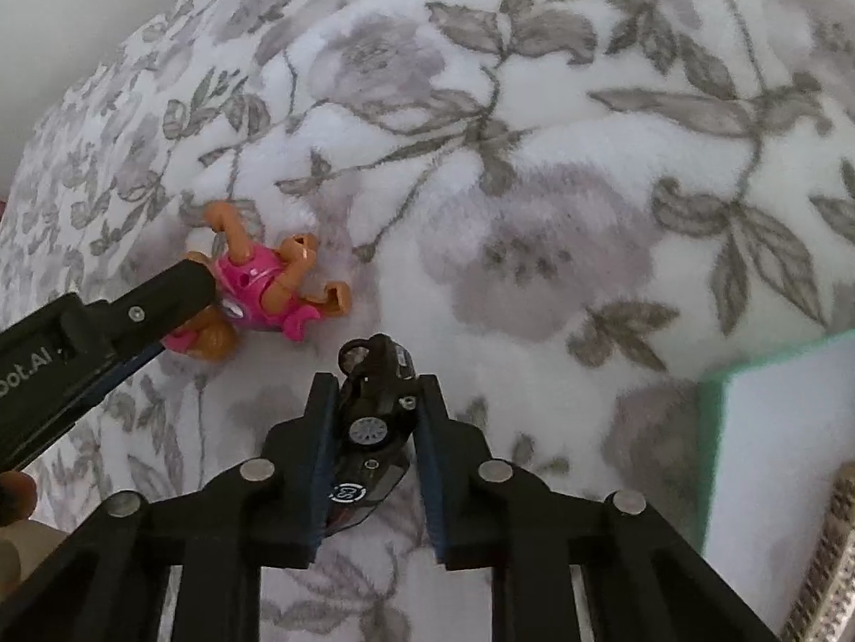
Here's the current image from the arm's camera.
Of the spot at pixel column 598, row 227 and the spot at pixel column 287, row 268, the spot at pixel column 287, row 268 is higher.
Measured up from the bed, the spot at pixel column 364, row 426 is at 43 millimetres.
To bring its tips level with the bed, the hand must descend 19 millimetres.
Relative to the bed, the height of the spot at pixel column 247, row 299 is 35 millimetres.
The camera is 136 millimetres above the bed.
